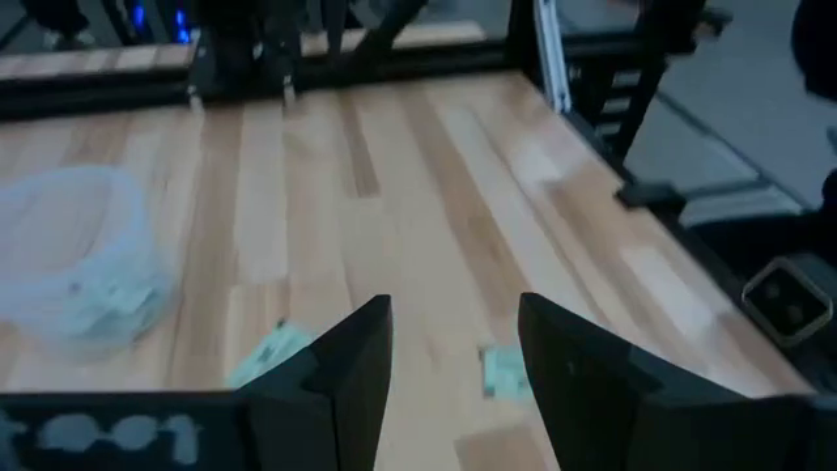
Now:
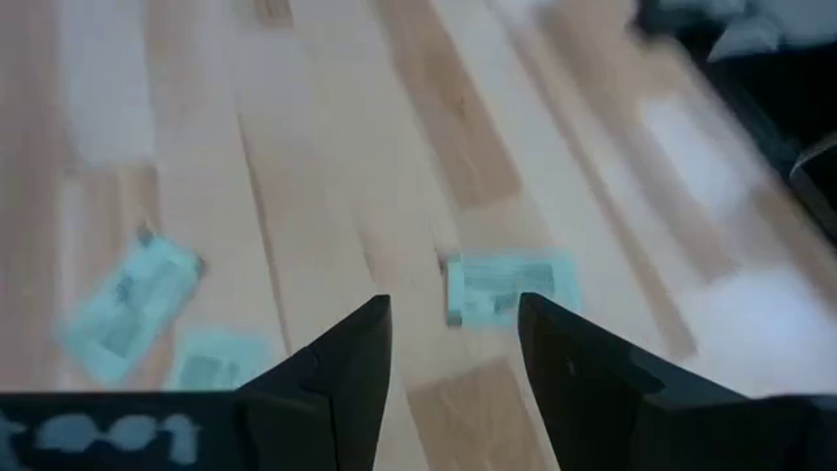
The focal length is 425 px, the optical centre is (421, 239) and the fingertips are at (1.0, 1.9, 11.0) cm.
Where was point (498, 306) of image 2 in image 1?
[520, 381]
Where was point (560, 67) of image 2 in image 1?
[565, 226]
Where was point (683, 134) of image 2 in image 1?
[659, 273]
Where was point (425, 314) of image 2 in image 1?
[468, 388]
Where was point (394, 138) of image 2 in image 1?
[447, 271]
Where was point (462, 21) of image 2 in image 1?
[494, 193]
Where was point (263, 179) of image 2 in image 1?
[357, 292]
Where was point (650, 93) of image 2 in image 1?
[633, 245]
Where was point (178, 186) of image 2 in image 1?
[303, 293]
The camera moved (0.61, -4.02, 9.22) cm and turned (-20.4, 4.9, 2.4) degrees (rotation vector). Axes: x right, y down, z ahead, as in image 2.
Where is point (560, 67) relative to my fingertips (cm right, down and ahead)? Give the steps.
Same point in image 1: (565, 226)
Lens distortion: small
With the camera's turn undone = (565, 226) rotated by (20.4, -4.9, -2.4) degrees = (531, 63)
Shift in x = 531 - 560 = -29 px
Pixels from centre = 531 - 421 = 110 px
Depth = (focal length × move right - pixels from centre × move ahead) / shift = (425 × 0.61 - 110 × 9.22) / (-29) = (259.25 - 1014.2) / (-29) = -754.95 / (-29) = 26.0 cm
Right of the camera ≈ 8.6 cm
Down from the camera ≈ -10.6 cm
Offset = (right, down, depth) - fingertips = (8.6, -10.6, 26.0) - (1.0, 1.9, 11.0) = (7.6, -12.5, 15.0) cm
If I closed now, would that point be between the fingertips? no
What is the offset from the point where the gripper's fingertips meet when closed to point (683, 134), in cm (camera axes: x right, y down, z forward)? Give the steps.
Same point in image 1: (659, 273)
Lens distortion: small
With the camera's turn undone = (659, 273) rotated by (20.4, -4.9, -2.4) degrees = (619, 111)
Shift in x = 619 - 683 = -64 px
Pixels from centre = 619 - 421 = 198 px
Depth = (focal length × move right - pixels from centre × move ahead) / shift = (425 × 0.61 - 198 × 9.22) / (-64) = (259.25 - 1825.56) / (-64) = -1566.31 / (-64) = 24.5 cm
Right of the camera ≈ 15.3 cm
Down from the camera ≈ -6.1 cm
Offset = (right, down, depth) - fingertips = (15.3, -6.1, 24.5) - (1.0, 1.9, 11.0) = (14.3, -8.0, 13.5) cm
If I closed now, would that point be between the fingertips? no
